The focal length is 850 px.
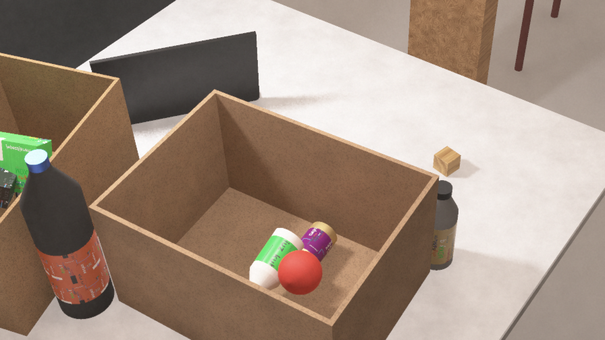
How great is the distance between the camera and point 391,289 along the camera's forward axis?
3.966ft

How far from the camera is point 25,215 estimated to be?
117.6 centimetres

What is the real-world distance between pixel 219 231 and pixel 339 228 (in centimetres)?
20.6

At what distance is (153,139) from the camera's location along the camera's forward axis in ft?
5.335

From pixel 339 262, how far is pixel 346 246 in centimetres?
3.6

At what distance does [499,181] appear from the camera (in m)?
1.507

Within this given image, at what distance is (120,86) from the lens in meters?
1.417

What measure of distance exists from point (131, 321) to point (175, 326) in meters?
0.080

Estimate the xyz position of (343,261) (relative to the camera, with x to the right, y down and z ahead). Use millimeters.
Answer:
(67, 149, 1385)

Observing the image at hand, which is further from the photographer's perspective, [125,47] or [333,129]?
[125,47]

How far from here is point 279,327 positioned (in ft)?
3.647

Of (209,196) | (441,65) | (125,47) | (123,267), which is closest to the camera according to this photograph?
(123,267)

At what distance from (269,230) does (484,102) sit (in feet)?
1.716

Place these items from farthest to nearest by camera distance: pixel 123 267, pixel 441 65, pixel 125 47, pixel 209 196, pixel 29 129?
pixel 441 65 → pixel 125 47 → pixel 29 129 → pixel 209 196 → pixel 123 267

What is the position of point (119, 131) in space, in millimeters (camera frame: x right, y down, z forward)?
(-312, -66, 1448)

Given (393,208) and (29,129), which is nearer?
(393,208)

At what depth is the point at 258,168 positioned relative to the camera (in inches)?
56.45

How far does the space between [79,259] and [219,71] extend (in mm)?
503

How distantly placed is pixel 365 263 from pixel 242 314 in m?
0.302

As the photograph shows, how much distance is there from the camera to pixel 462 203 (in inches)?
57.96

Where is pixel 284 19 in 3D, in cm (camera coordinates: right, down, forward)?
(-4.0, -33.7, 189.3)

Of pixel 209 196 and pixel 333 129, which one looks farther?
pixel 333 129

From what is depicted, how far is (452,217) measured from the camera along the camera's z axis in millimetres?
1292
